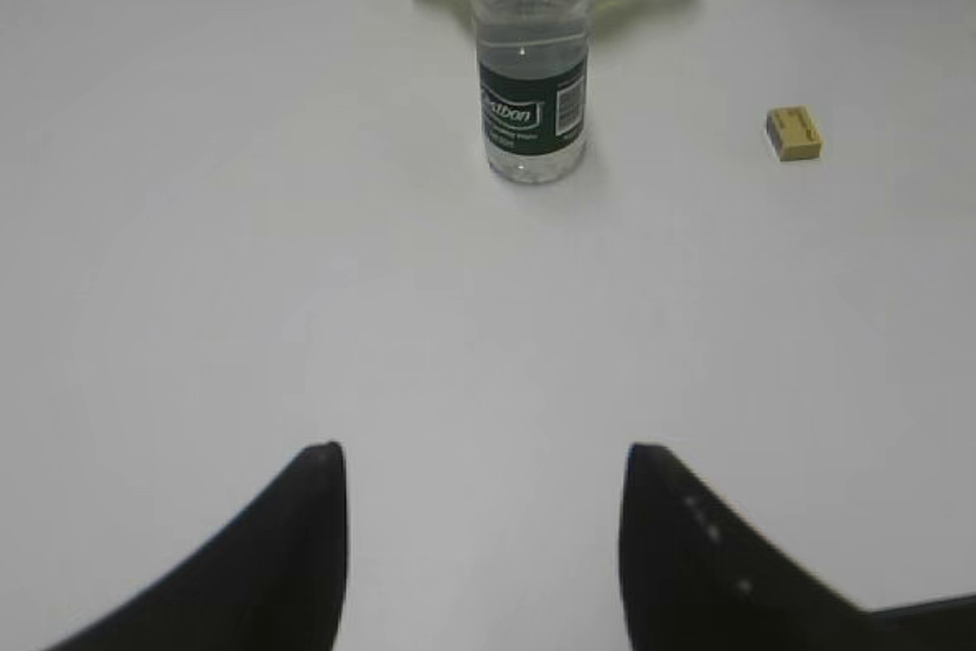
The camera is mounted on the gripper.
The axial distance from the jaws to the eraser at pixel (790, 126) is 0.368 m.
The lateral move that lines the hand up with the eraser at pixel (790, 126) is 0.181 m to the right.
